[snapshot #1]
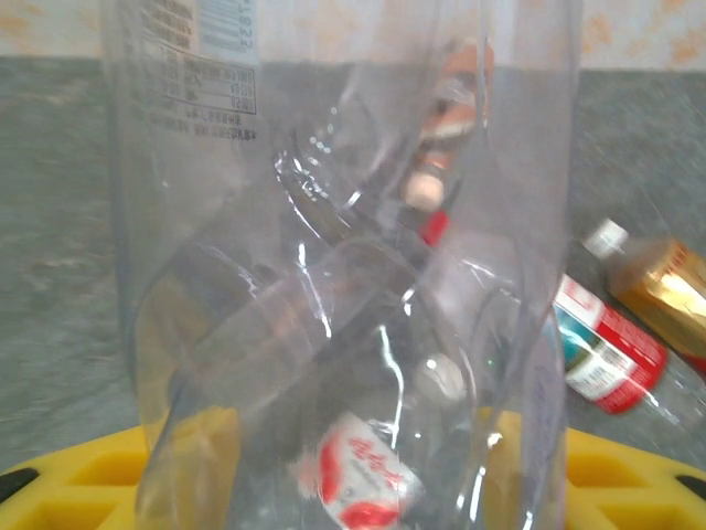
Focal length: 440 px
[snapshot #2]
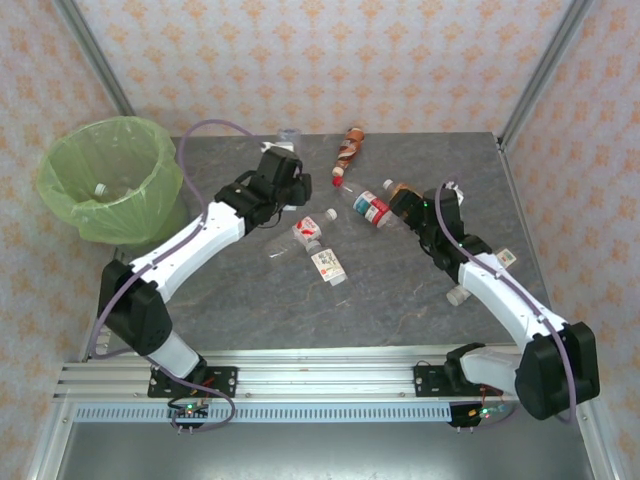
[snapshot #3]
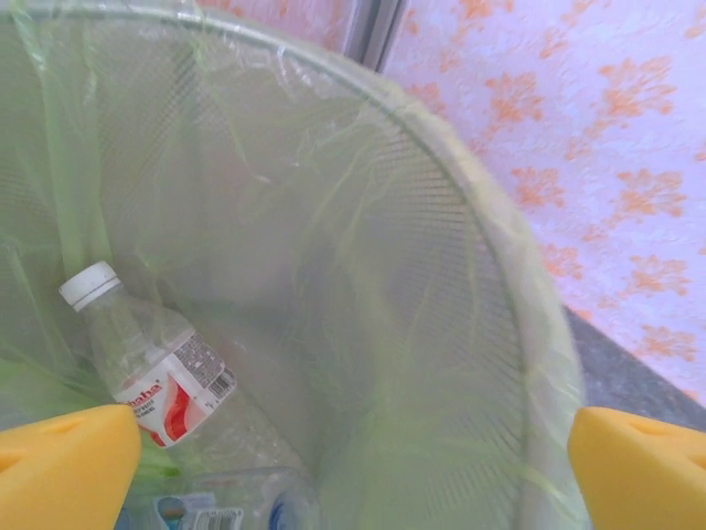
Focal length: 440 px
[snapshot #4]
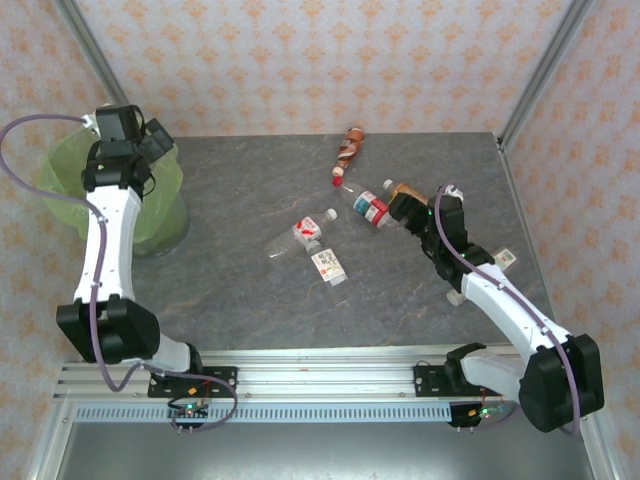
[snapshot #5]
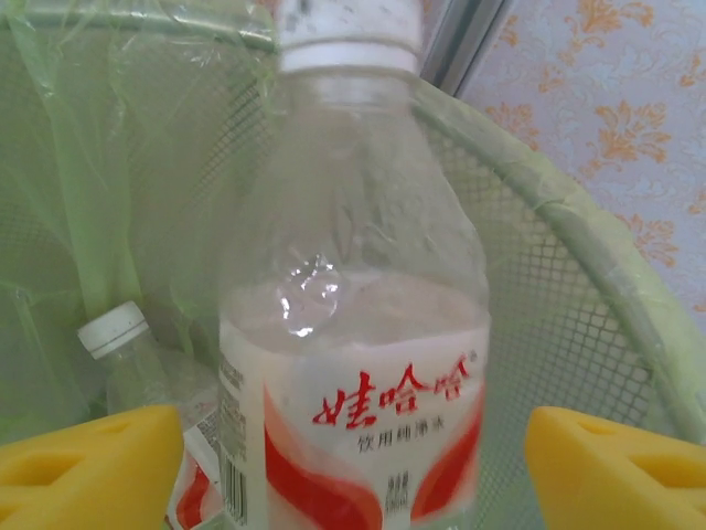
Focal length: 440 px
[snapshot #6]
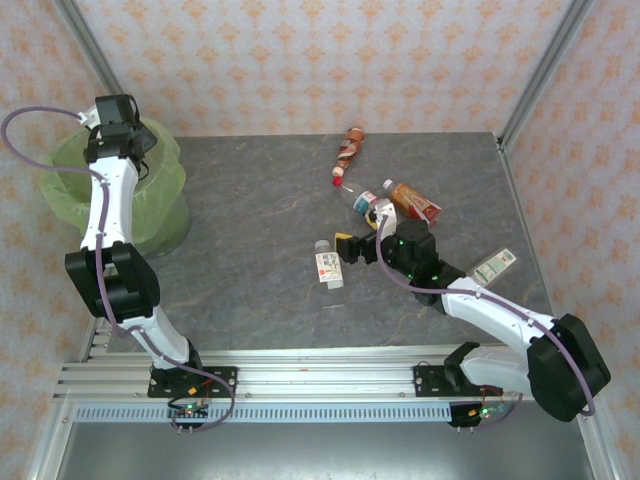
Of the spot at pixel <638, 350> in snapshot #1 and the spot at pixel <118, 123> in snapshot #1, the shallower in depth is the spot at pixel <638, 350> in snapshot #1.
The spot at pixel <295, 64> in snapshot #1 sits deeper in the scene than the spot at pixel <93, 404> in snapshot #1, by 16 centimetres.
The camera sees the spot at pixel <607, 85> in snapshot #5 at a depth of 31 centimetres.
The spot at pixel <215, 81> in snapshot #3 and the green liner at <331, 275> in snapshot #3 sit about 12 centimetres from each other.
